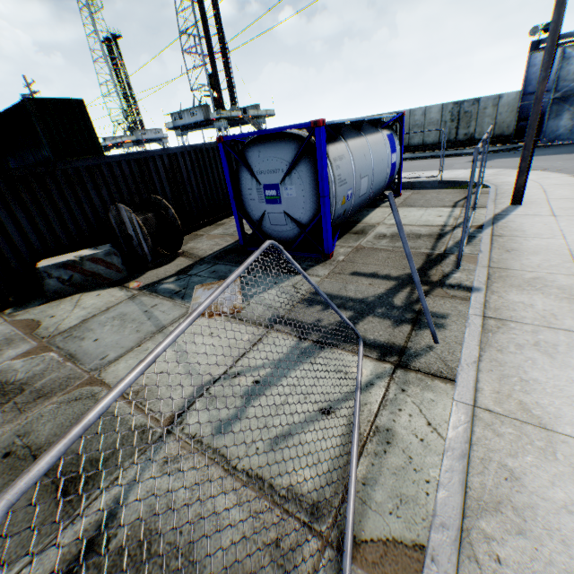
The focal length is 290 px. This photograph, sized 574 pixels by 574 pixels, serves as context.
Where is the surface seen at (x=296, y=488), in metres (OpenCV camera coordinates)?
(0.09, 1.82, 2.60)

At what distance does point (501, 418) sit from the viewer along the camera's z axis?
2920 millimetres

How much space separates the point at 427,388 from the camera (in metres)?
3.36

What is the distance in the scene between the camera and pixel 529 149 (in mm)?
8086

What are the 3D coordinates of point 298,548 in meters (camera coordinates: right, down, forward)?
(0.09, 2.02, 2.22)

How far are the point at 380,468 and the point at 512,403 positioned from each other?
1645 mm

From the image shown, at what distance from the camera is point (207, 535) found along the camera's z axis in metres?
1.53

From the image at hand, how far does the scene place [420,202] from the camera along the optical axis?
34.9 feet

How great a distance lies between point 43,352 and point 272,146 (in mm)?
6203

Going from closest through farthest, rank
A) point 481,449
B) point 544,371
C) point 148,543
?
point 148,543 < point 481,449 < point 544,371

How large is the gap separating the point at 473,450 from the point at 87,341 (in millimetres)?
6014

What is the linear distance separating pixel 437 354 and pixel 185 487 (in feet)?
11.1

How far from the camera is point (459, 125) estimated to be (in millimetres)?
22812

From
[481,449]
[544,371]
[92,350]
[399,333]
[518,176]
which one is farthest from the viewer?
[518,176]

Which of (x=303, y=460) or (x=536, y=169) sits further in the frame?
(x=536, y=169)

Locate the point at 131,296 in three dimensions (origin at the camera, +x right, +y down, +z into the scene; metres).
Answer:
(-3.65, 0.22, 6.73)

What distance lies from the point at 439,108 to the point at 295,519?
28931 mm

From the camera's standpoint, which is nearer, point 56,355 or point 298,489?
point 298,489

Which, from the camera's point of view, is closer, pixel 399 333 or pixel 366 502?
pixel 366 502

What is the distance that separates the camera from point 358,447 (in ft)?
9.35

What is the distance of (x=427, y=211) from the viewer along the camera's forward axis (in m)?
9.52

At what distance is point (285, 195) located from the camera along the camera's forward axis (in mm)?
6949

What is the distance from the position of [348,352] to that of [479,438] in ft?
5.61
